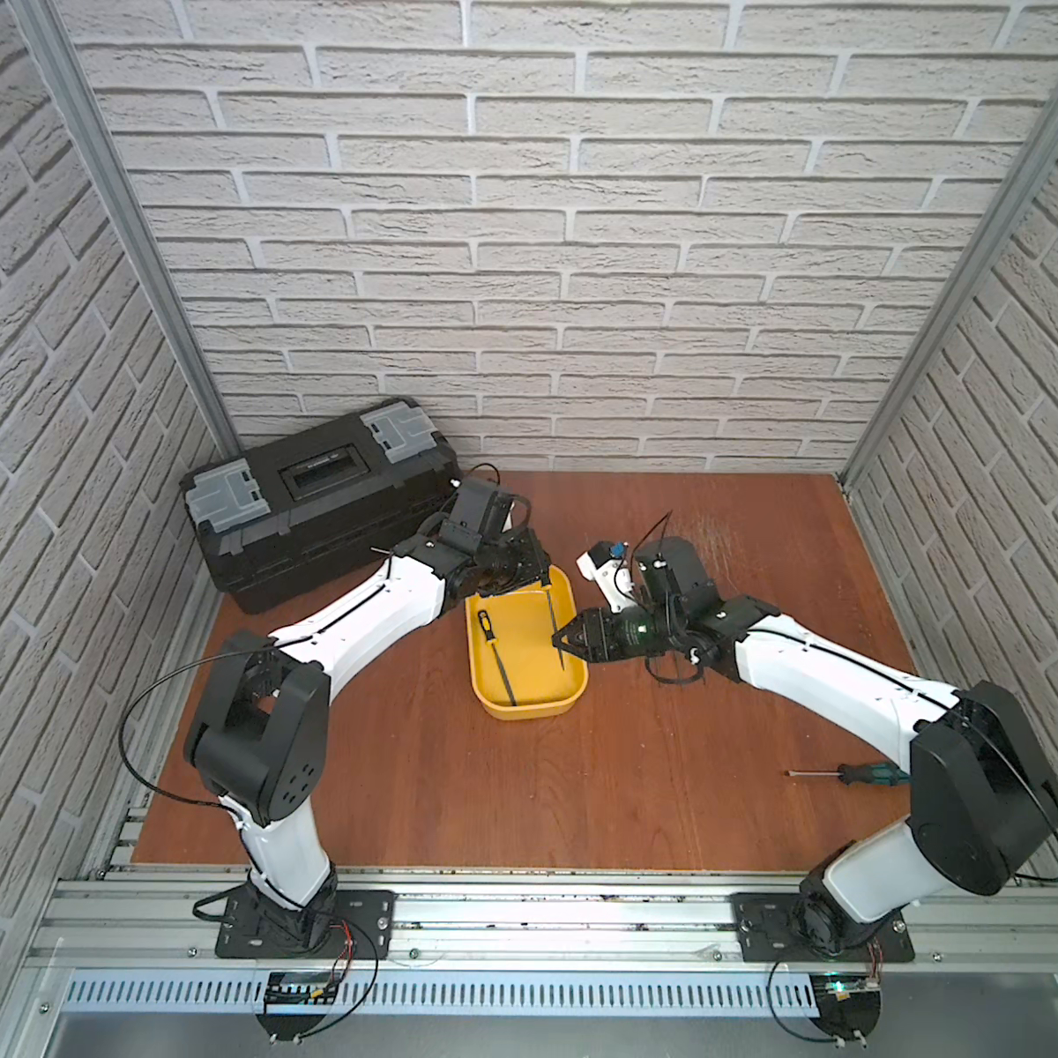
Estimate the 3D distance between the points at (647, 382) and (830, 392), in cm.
32.8
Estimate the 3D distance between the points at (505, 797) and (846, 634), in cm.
59.6
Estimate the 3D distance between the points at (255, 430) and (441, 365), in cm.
39.3
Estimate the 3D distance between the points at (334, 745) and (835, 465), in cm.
104.6
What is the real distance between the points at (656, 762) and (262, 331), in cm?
90.1
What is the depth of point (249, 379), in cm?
111.2
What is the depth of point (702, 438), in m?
1.22
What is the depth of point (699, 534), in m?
1.15
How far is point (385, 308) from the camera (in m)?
1.01
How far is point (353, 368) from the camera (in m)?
1.10
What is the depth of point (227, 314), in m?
1.02
